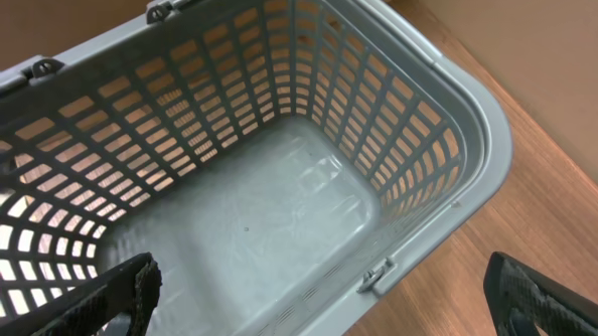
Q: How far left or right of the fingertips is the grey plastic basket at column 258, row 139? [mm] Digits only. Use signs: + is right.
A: -100
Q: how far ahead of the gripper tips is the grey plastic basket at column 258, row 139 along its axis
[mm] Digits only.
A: 396
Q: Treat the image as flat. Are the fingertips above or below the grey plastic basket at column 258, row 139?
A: below
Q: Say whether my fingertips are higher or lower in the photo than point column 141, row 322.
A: higher
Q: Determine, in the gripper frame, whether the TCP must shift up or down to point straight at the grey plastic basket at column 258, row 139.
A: down
